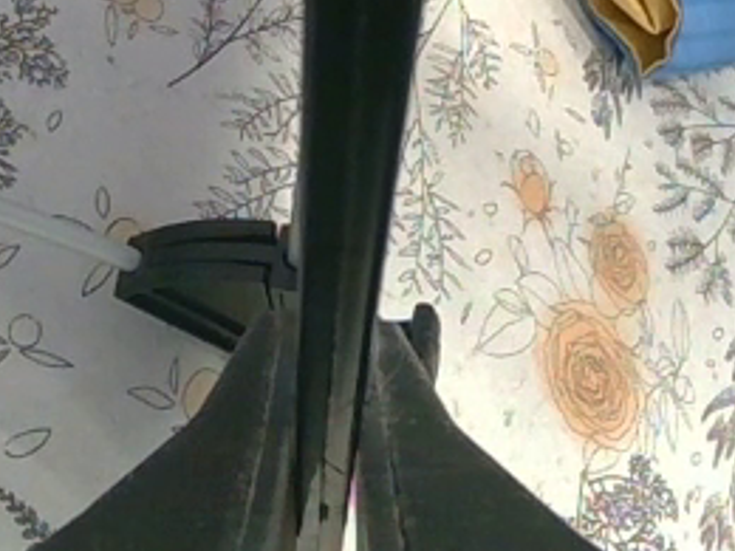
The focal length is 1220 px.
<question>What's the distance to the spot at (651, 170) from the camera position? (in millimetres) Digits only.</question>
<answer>391</answer>
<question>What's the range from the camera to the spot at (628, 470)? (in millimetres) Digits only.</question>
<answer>337</answer>
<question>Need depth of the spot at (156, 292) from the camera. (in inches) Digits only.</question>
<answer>9.7</answer>
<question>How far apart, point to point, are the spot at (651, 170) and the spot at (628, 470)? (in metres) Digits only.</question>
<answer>0.104</answer>
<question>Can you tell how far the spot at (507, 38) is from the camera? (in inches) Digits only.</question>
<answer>14.2</answer>
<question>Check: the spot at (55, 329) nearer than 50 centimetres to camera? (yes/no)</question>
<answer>yes</answer>
